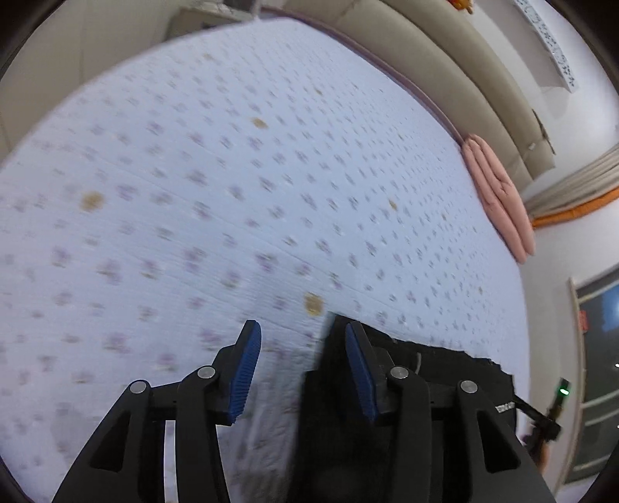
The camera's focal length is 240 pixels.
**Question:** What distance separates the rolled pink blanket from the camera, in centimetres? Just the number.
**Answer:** 72.3

